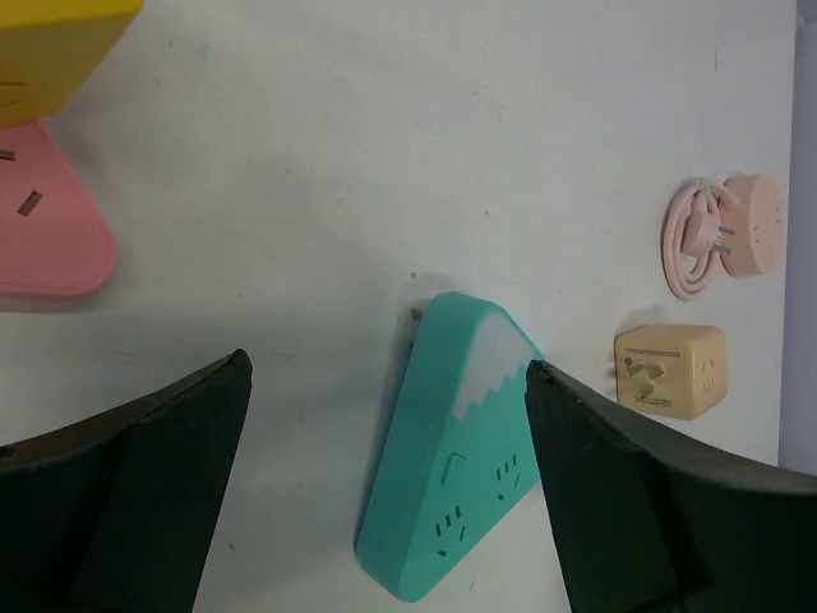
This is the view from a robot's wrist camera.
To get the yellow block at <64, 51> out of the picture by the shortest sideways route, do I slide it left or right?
left
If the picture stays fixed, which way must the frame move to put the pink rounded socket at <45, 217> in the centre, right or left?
left
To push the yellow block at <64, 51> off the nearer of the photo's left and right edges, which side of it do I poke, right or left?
right
